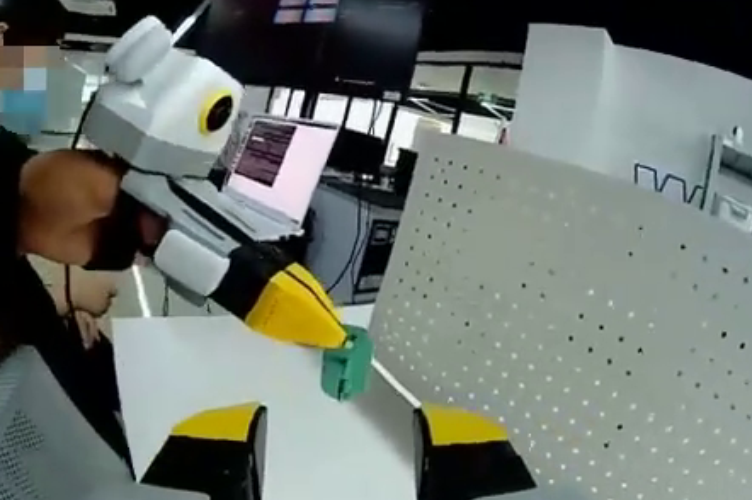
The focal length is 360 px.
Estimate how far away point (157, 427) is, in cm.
32.2
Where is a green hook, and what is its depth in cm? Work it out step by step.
Pixel: (346, 363)
Endpoints: (321, 361), (371, 364)
Span in the image = √((371 - 321)² + (364 - 361)²) = 50 px
True span ≈ 2.6 cm
Depth = focal length · true span / span in the image = 360 · 2.6 / 50 = 18.7 cm
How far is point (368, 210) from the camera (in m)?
2.37
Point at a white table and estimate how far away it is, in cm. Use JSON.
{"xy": [279, 494], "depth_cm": 28.7}
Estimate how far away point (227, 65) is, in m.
0.78
